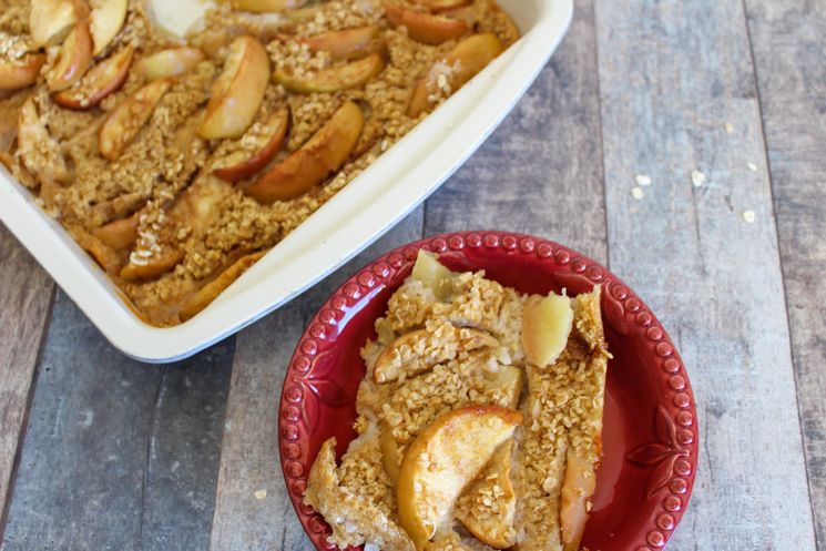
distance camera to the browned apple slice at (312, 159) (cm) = 58
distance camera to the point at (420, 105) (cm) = 59
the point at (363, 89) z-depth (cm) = 60
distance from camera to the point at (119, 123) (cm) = 60
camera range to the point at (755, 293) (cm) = 61
